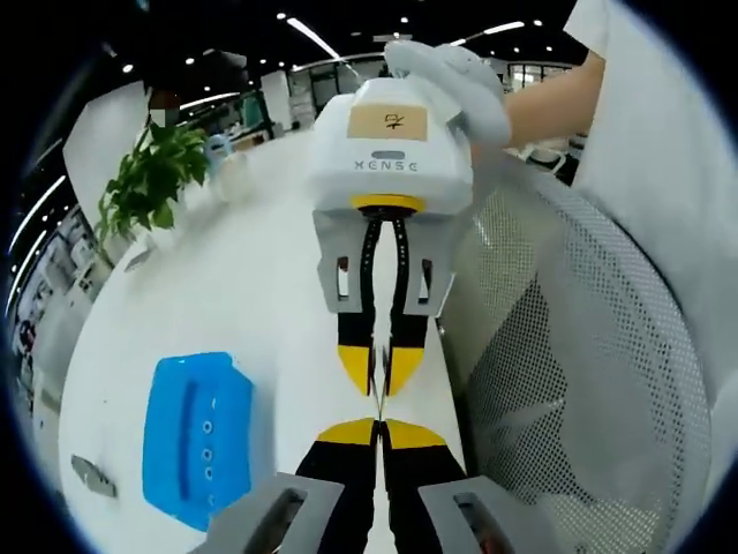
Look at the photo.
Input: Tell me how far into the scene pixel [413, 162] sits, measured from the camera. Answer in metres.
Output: 0.061 metres
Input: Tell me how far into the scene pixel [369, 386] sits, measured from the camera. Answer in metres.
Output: 0.165 metres
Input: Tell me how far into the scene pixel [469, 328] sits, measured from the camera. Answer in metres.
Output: 0.252 metres
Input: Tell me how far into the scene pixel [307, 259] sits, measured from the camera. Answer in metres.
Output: 0.337 metres
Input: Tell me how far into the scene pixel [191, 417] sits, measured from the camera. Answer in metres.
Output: 0.188 metres
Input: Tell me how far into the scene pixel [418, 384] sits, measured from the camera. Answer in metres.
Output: 0.207 metres
